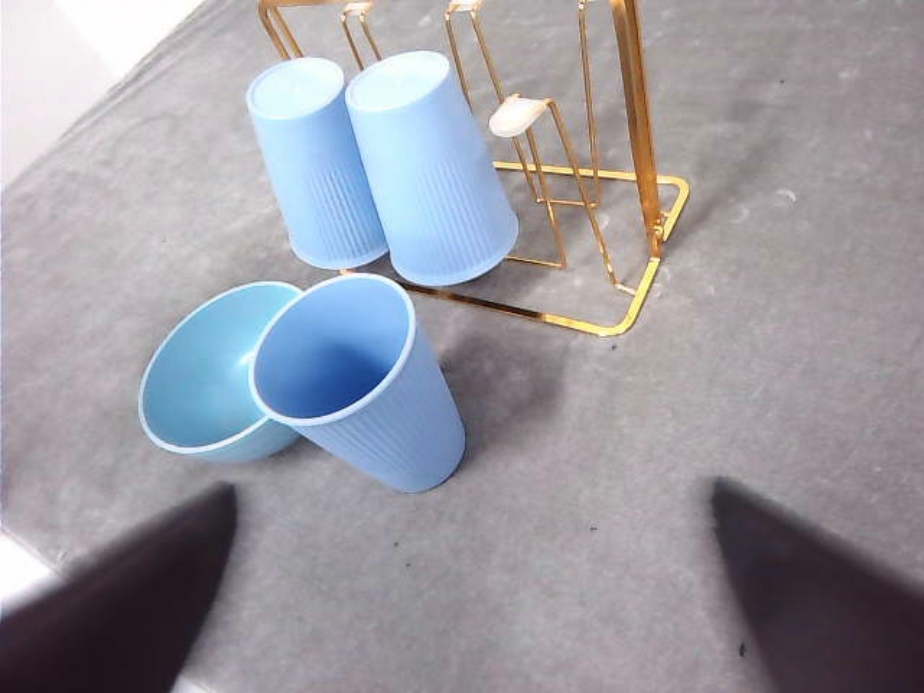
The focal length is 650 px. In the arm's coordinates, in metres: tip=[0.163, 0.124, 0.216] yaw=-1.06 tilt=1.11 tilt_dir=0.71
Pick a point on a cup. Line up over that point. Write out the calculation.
Cup: pixel (344, 368)
Going straight down, the gripper lands: below the image
Offset right in the image ≈ -0.128 m
Offset up in the image ≈ 0.162 m
Image right, in the arm's axes = (cos(yaw), sin(yaw)) = (cos(-1.06), sin(-1.06)) = (0.489, -0.872)
Image up, in the arm's axes = (-sin(yaw), cos(yaw)) = (0.872, 0.489)
Move = offset right · image right + offset up · image up = -0.128 · (0.489, -0.872) + 0.162 · (0.872, 0.489) = (0.079, 0.191) m
Target = tip + move = (0.163, 0.124) + (0.079, 0.191) = (0.242, 0.315) m
Length of the move = √(0.079² + 0.191²) = 0.207 m
Already lined up (within 0.02 m)? 0.207 ≥ 0.02, so no
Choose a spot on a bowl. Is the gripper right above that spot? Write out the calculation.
Bowl: pixel (199, 412)
Going straight down, the gripper lands: below the image
Offset right in the image ≈ -0.249 m
Offset up in the image ≈ 0.178 m
Image right, in the arm's axes = (cos(yaw), sin(yaw)) = (cos(-1.06), sin(-1.06)) = (0.489, -0.872)
Image up, in the arm's axes = (-sin(yaw), cos(yaw)) = (0.872, 0.489)
Move = offset right · image right + offset up · image up = -0.249 · (0.489, -0.872) + 0.178 · (0.872, 0.489) = (0.033, 0.304) m
Target = tip + move = (0.163, 0.124) + (0.033, 0.304) = (0.196, 0.428) m
Length of the move = √(0.033² + 0.304²) = 0.306 m
Lined up (within 0.02 m)? 0.306 ≥ 0.02, so no
